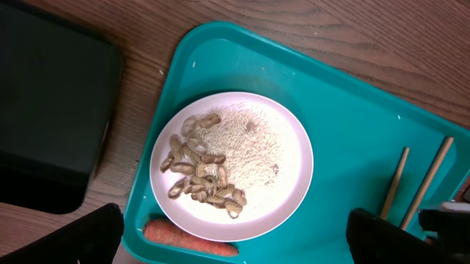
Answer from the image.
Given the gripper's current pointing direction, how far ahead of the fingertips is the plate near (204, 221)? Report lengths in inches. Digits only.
5.8
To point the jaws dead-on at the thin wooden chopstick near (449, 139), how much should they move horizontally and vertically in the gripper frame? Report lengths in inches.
right: 11.2, down: 2.9
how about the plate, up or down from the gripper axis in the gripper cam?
down
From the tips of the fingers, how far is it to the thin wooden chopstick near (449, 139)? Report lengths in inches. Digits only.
14.2
